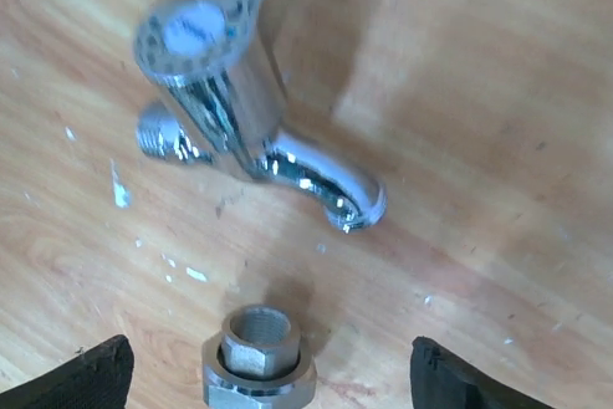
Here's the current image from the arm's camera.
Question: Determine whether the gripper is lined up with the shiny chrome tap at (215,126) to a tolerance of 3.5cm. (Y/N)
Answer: N

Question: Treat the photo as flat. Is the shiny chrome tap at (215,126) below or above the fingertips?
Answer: above

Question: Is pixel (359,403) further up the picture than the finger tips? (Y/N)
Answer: N

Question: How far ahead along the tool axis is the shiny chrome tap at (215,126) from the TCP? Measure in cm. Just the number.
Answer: 3

